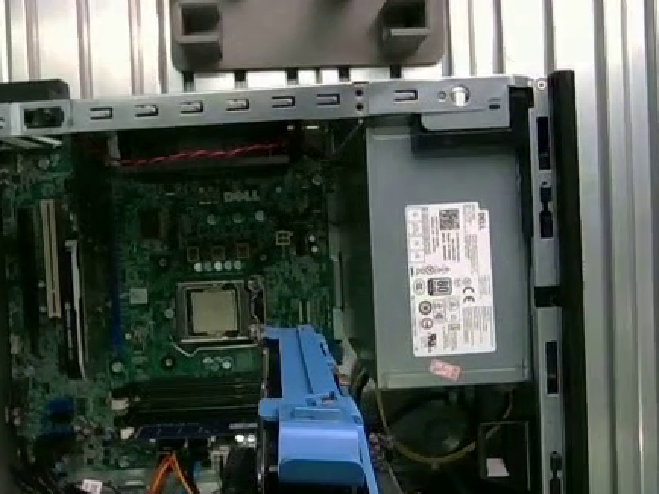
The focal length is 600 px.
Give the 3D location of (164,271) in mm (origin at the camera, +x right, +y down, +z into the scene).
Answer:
(-122, 18, 437)

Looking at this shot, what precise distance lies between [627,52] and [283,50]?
0.872ft

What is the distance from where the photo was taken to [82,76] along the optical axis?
0.439 metres

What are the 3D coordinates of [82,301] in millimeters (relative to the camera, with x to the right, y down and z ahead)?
(-155, 34, 364)

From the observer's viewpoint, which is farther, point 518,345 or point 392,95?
point 518,345

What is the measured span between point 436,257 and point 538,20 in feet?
0.861

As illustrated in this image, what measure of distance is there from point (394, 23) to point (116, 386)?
0.339 metres

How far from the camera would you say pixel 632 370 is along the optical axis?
0.492 metres

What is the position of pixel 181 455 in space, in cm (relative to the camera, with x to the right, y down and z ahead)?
(-10.7, 15.0, 42.5)

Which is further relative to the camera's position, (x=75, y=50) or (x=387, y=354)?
(x=75, y=50)

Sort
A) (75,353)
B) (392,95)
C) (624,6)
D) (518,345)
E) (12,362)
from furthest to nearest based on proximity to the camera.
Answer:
(624,6)
(12,362)
(75,353)
(518,345)
(392,95)

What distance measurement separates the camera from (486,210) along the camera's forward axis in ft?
1.031

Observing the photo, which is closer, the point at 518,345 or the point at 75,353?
the point at 518,345

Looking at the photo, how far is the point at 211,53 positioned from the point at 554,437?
0.327 m

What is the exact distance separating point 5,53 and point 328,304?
1.023 ft

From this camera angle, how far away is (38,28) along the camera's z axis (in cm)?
43.5

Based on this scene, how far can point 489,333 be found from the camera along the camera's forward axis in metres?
0.317

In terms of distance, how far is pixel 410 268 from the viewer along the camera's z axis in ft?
1.025

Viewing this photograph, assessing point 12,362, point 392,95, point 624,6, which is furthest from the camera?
point 624,6

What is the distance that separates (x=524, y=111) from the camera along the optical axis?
11.99 inches

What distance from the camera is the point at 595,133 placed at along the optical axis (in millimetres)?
481

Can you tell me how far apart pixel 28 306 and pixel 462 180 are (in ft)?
1.051

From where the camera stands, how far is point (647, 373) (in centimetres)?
49.4
